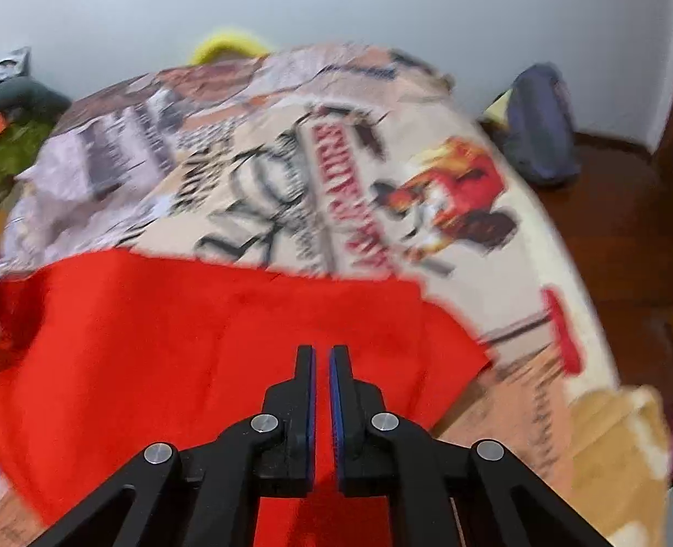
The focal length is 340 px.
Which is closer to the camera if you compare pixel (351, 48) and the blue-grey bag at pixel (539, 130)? Pixel (351, 48).
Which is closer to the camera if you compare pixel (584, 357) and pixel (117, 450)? Pixel (117, 450).
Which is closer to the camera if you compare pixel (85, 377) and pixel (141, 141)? Pixel (85, 377).
